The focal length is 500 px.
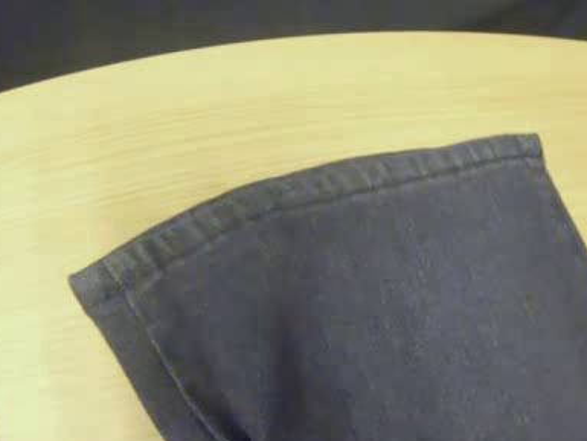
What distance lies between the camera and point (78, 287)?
0.17 m

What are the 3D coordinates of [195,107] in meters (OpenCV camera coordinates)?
(-0.047, -0.064, 0.229)

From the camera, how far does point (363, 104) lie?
247mm

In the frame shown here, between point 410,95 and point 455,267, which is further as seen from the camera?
point 410,95

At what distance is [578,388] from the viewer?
0.586 feet

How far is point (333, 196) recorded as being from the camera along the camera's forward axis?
0.20 m

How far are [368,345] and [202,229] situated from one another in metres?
0.08

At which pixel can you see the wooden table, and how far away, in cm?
(136, 188), 20.3 cm

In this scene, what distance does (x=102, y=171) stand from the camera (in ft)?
0.67

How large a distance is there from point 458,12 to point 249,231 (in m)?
0.86

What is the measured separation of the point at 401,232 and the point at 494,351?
69mm

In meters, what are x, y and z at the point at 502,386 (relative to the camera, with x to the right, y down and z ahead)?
(0.087, 0.074, 0.174)

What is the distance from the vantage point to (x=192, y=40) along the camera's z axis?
0.75 metres

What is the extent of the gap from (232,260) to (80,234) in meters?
0.07

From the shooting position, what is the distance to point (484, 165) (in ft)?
0.76

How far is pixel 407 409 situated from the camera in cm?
16.4

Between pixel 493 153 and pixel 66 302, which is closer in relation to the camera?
pixel 66 302

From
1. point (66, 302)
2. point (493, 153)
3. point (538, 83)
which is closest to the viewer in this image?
point (66, 302)
